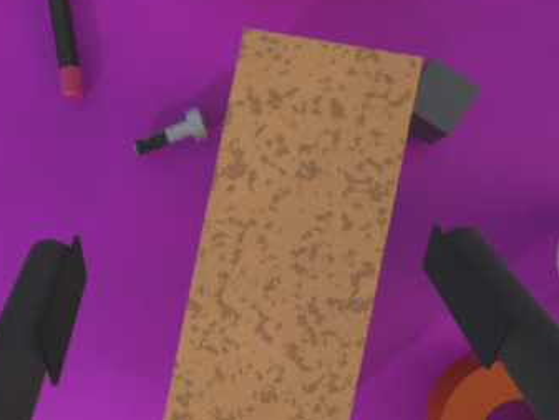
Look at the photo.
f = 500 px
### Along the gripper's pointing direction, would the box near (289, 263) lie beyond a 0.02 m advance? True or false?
True.

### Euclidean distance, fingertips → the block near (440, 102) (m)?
It measures 0.134 m.

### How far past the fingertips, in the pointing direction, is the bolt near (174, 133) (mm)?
It's 121 mm.

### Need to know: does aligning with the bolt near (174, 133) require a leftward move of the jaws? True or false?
True.

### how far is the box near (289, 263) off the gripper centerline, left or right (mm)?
Roughly 16 mm to the right.

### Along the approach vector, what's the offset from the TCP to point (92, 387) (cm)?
I'd say 6.7 cm.

